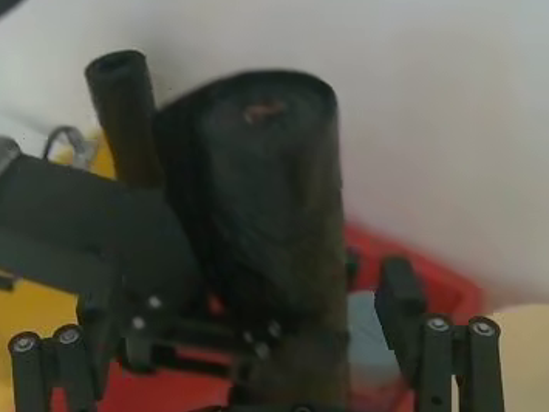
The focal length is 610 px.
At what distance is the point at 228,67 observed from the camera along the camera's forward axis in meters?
0.430

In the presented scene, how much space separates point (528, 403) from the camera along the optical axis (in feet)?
1.262

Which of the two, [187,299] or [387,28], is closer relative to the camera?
[187,299]

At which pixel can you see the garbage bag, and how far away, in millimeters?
(260, 197), 173 millimeters

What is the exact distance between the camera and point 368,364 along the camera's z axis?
1.074 ft

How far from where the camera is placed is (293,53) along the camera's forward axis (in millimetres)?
384

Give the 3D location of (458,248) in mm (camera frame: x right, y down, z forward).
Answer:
(114, 26, 392)

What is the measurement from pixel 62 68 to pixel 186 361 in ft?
1.494

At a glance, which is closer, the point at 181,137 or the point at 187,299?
the point at 181,137

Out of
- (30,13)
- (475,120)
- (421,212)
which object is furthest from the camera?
(30,13)

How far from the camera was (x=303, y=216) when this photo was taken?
0.590ft

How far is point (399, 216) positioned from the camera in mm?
408

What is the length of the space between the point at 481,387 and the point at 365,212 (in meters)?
0.293

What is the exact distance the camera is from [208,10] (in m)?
0.408

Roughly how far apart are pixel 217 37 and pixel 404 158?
0.154 meters

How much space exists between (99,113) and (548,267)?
31.6cm

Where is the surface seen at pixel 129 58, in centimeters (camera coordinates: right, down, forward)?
(-10.8, -11.0, 43.9)

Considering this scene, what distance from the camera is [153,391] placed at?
0.410 m
